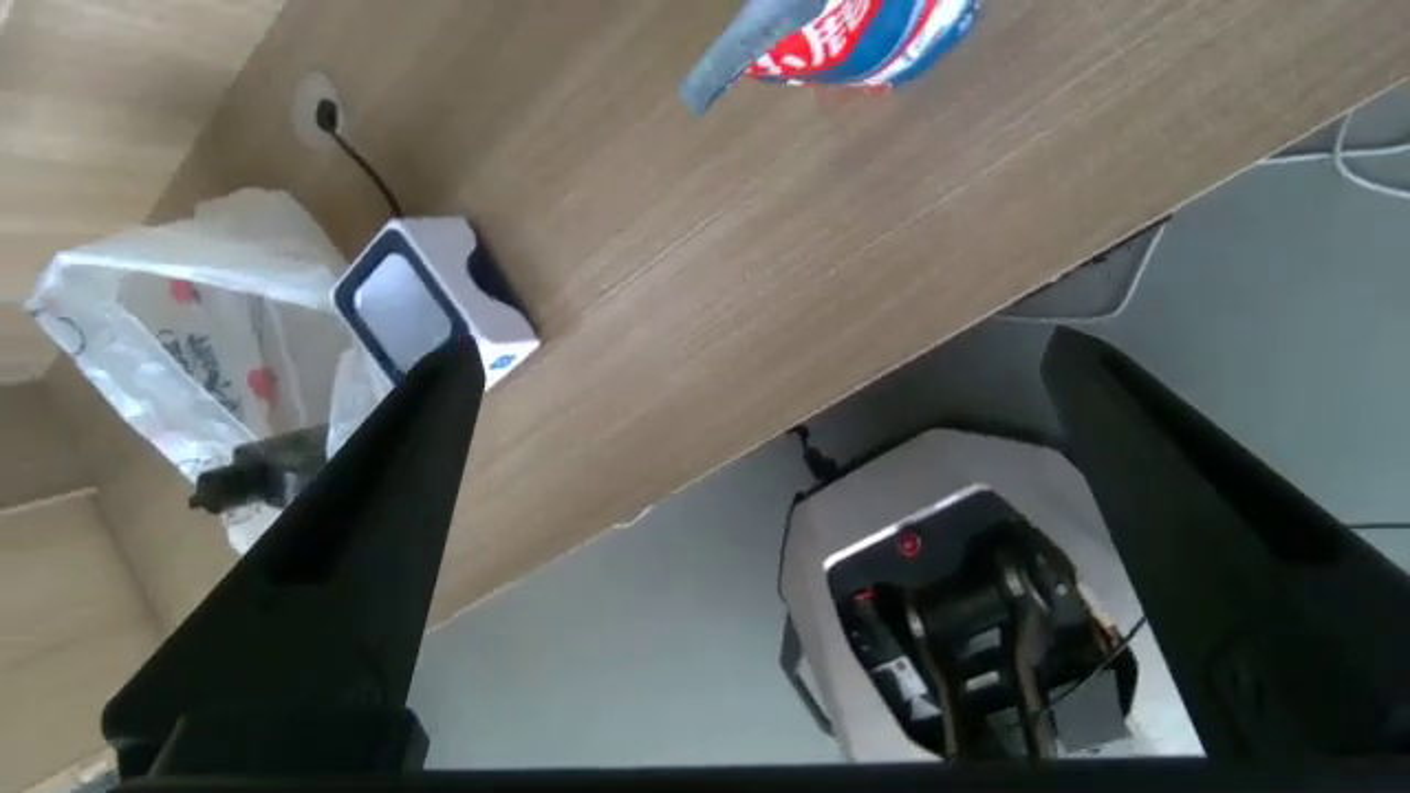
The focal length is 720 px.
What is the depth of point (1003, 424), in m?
1.055
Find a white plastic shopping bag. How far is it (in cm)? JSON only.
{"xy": [155, 331], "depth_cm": 58.2}
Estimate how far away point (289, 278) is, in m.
0.539
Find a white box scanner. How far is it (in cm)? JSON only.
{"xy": [430, 298], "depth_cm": 47.8}
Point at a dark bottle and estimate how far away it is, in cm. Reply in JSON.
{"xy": [261, 470], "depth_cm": 52.2}
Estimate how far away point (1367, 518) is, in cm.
95.4
